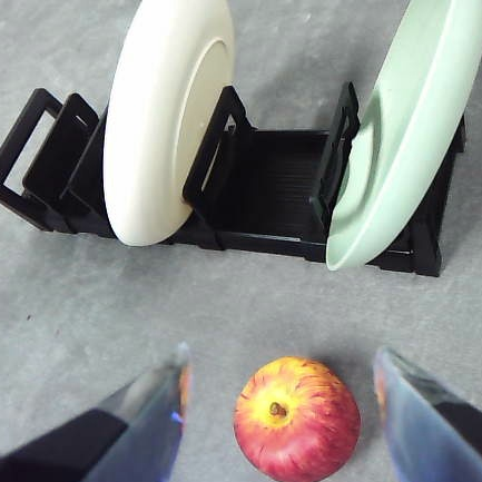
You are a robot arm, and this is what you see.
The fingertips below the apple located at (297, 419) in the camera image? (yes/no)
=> no
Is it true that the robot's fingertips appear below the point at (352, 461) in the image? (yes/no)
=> no
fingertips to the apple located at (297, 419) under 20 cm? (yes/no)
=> yes
